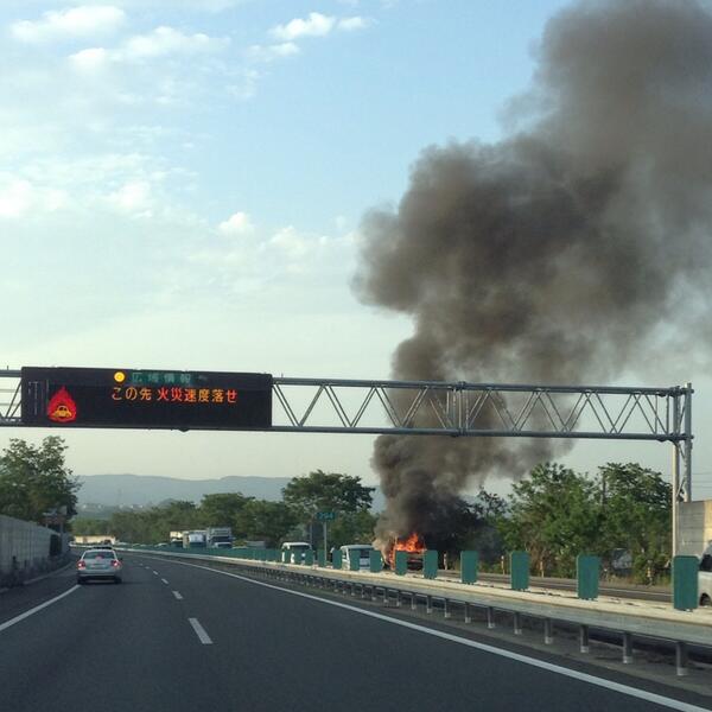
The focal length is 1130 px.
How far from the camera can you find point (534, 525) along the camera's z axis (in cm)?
6650

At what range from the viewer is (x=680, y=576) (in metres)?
14.2

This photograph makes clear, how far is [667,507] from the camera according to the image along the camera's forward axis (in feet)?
250

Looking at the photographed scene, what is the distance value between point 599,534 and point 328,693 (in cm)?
5174

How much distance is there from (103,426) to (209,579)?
27.8 ft

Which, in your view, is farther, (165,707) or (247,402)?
(247,402)

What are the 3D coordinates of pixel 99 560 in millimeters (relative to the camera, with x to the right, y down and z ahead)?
(-9344, 7445, 41000)

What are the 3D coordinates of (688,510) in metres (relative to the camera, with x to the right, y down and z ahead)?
(9.68, 4.50, 32.78)

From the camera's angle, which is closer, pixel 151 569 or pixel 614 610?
pixel 614 610

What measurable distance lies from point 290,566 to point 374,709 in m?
32.1

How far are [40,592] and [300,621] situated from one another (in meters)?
18.2

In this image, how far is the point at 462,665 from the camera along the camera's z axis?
13070mm

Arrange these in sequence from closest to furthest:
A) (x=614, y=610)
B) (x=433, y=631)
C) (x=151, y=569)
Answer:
1. (x=614, y=610)
2. (x=433, y=631)
3. (x=151, y=569)

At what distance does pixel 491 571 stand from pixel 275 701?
55.2m

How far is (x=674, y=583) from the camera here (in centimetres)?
1420

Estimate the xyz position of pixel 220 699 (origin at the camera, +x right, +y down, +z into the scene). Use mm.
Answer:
(-1240, 3136, 10289)

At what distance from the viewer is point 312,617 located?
21266 mm

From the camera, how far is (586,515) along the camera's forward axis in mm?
60125

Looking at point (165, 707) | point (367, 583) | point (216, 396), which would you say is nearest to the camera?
point (165, 707)

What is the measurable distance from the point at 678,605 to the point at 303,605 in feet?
41.7

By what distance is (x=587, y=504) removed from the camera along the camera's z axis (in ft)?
205

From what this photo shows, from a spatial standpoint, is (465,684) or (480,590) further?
(480,590)

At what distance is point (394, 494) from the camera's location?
60000mm
